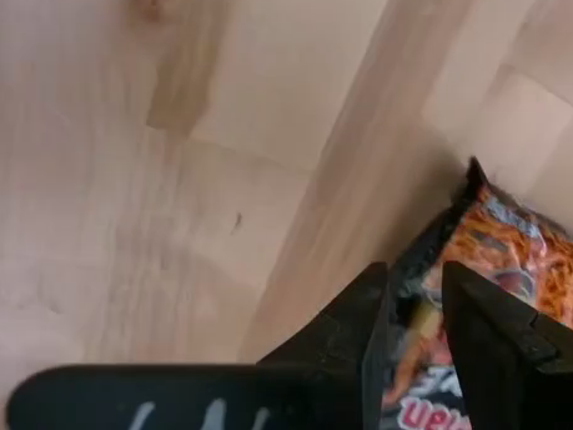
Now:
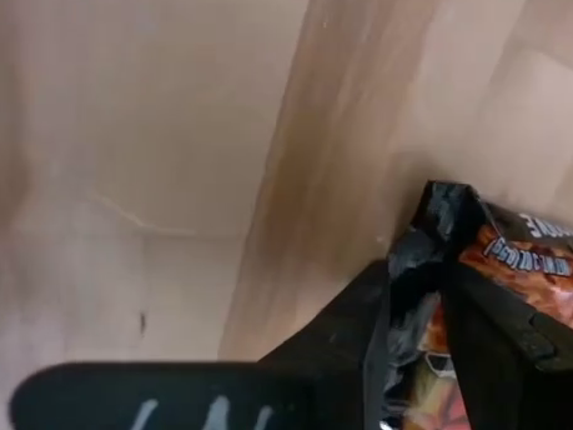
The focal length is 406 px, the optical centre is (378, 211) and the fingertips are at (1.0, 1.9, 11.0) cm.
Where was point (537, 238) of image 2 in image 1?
[519, 206]
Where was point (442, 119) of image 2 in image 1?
[454, 111]
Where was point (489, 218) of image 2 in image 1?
[486, 184]
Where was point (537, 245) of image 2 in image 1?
[519, 210]
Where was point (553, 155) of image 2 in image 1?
[533, 154]
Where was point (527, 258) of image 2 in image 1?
[511, 217]
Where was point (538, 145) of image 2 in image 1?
[522, 143]
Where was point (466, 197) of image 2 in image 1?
[471, 165]
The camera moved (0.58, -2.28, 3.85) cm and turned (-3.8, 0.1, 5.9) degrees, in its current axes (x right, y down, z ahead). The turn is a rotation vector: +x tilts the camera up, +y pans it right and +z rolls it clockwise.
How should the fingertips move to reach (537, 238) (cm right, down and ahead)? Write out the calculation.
Match in image 1: (519, 206)
Lens distortion: small
Corrected for the turn = (519, 206) rotated by (3.8, -0.1, -5.9) degrees = (516, 165)
Disparity in y = 165 - 238 = -73 px
Pixels from centre = 165 - 211 = -46 px
Depth = (focal length * move down - pixels from centre * move ahead) / disparity = (406 * (-2.28) - (-46) * 3.85) / (-73) = (-925.68 - (-177.1)) / (-73) = -748.58 / (-73) = 10.3 cm
Right of the camera = (x - centre x) * depth / focal length = (537 - 378) * 10.3 / 406 = 4.0 cm
Down from the camera = (y - centre y) * depth / focal length = (238 - 211) * 10.3 / 406 = 0.7 cm
Offset = (right, down, depth) - fingertips = (4.0, 0.7, 10.3) - (1.0, 1.9, 11.0) = (3.0, -1.2, -0.7) cm
Between the fingers? maybe
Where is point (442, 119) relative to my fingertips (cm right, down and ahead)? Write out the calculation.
Match in image 1: (454, 111)
Lens distortion: small
Corrected for the turn = (454, 111) rotated by (3.8, -0.1, -5.9) degrees = (442, 75)
Disparity in y = 75 - 119 = -44 px
Pixels from centre = 75 - 211 = -136 px
Depth = (focal length * move down - pixels from centre * move ahead) / disparity = (406 * (-2.28) - (-136) * 3.85) / (-44) = (-925.68 - (-523.6)) / (-44) = -402.08 / (-44) = 9.1 cm
Right of the camera = (x - centre x) * depth / focal length = (442 - 378) * 9.1 / 406 = 1.4 cm
Down from the camera = (y - centre y) * depth / focal length = (119 - 211) * 9.1 / 406 = -2.1 cm
Offset = (right, down, depth) - fingertips = (1.4, -2.1, 9.1) - (1.0, 1.9, 11.0) = (0.4, -4.0, -1.9) cm
Between the fingers? no
